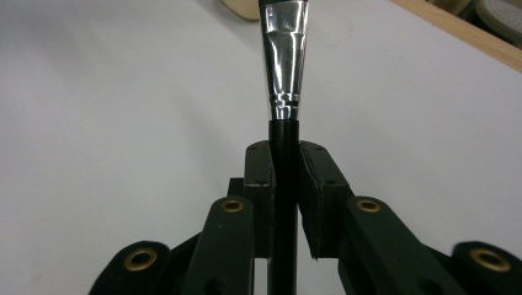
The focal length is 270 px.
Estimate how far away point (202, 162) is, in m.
0.188
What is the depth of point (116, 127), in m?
0.199
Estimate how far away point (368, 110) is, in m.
0.229
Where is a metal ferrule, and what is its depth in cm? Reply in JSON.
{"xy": [283, 15], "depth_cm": 8.4}
